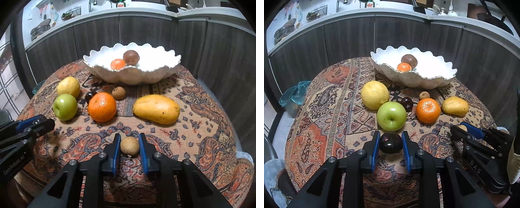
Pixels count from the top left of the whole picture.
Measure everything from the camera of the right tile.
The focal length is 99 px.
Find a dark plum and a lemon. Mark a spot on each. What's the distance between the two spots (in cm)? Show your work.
Dark plum: at (391, 142), depth: about 10.1 cm
Lemon: at (375, 94), depth: about 16.5 cm
Gap across the image: about 6.6 cm
Depth gap = 16.5 - 10.1 = 6.4 cm
Total distance = sqrt(gap across the image^2 + depth gap^2) = sqrt(6.6^2 + 6.4^2) = 9.2 cm
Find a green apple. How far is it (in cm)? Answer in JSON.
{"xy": [391, 115], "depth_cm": 14.2}
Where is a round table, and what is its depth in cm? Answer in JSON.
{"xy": [316, 115], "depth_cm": 17.0}
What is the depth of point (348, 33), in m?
0.52
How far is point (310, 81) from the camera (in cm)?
69.1
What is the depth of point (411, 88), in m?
0.26
